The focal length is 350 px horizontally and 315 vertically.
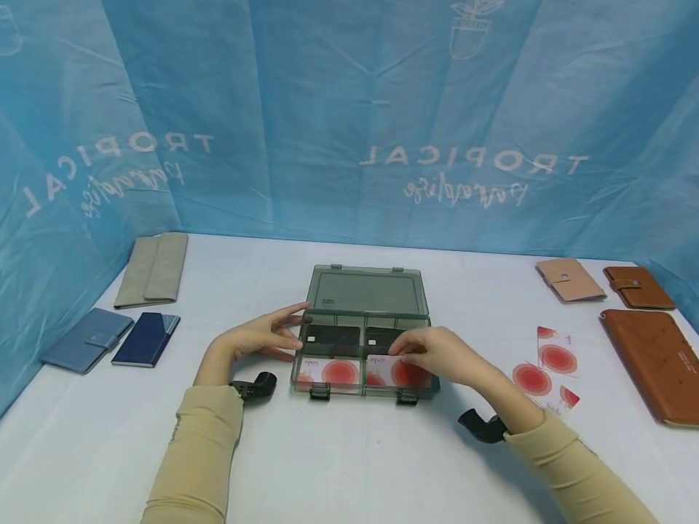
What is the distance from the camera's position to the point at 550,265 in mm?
680

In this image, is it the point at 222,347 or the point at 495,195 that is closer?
the point at 222,347

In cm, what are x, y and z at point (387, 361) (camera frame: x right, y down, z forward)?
(5.1, 14.9, 47.4)

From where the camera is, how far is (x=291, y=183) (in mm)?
645

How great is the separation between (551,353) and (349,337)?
0.31 m

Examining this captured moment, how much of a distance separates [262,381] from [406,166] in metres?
0.45

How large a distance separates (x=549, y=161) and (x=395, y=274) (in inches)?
12.96

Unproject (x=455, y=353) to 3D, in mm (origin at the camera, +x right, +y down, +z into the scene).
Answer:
(120, 115, 400)

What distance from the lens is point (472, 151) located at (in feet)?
1.95

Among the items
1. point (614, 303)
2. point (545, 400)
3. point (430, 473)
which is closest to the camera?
point (430, 473)

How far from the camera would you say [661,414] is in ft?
1.54

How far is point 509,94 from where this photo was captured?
528 mm

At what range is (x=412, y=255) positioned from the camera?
2.348ft

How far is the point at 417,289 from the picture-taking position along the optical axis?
0.63 m

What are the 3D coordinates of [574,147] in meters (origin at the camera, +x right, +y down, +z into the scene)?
(0.357, -0.202, 0.563)

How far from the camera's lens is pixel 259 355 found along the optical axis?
21.10 inches

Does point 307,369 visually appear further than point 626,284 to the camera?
No

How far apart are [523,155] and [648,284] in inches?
14.08

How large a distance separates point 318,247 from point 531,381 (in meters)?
0.45

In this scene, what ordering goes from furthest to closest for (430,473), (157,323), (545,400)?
(157,323) → (545,400) → (430,473)

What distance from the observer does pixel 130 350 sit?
51.6 centimetres

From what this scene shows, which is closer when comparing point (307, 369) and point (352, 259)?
point (307, 369)

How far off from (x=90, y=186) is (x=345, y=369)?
1.698 feet
